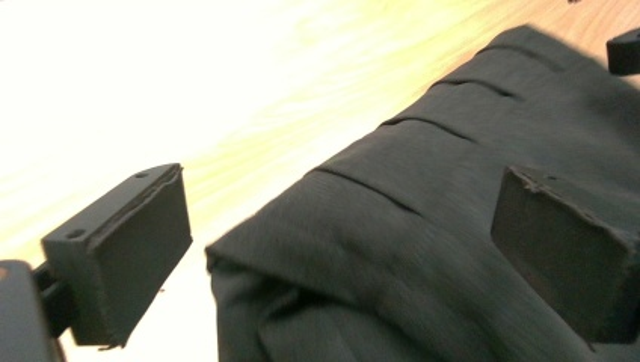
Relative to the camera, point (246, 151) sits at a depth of 0.22 metres.
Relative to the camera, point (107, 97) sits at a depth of 0.24 metres.
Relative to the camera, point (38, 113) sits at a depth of 0.23 metres.
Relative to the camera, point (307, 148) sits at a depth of 0.22 metres.
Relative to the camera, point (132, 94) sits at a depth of 0.24 metres.
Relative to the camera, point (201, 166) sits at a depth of 0.21 metres.
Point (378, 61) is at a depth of 0.27 metres.
